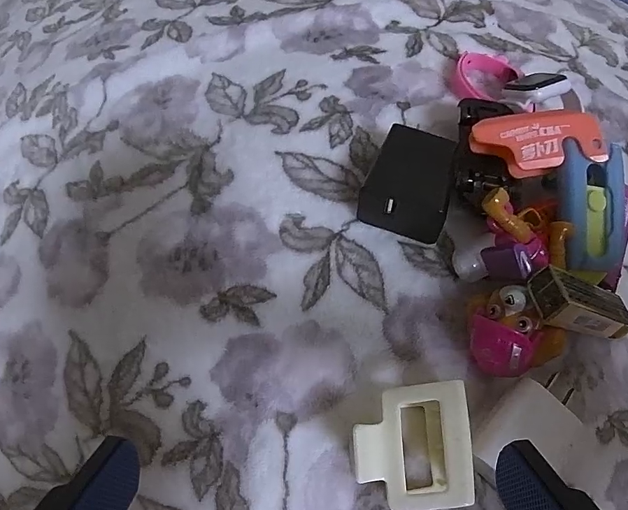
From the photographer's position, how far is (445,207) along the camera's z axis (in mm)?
194

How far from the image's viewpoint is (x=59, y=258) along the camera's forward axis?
22.4cm

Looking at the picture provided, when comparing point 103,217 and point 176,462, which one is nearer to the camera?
point 176,462

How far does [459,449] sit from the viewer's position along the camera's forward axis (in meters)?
0.145

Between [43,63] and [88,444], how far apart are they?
13.62 inches

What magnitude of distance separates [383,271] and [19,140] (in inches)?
11.49

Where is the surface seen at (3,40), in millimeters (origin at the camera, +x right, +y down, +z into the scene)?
(-361, -270, 363)

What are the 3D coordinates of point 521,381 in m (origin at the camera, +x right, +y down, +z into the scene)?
(0.090, 0.052, 0.164)

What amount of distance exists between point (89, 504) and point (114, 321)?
0.147 m

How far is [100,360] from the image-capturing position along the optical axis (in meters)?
0.197

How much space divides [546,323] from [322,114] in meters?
0.178

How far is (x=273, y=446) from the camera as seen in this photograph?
17.6 centimetres

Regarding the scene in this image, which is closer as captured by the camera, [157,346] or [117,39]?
[157,346]

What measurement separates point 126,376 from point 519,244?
19.3cm

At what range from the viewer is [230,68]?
285 millimetres

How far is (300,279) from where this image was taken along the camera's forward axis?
211 mm

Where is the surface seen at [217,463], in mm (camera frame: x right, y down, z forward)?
(-44, 93, 174)

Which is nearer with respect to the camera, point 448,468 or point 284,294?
point 448,468

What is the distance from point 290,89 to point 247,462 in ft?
0.734

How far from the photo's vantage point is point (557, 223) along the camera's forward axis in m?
0.175

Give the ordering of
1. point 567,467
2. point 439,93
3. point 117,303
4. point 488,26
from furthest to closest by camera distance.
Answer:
1. point 488,26
2. point 439,93
3. point 117,303
4. point 567,467

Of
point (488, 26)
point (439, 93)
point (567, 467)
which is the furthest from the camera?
point (488, 26)

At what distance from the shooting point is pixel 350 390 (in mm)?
186
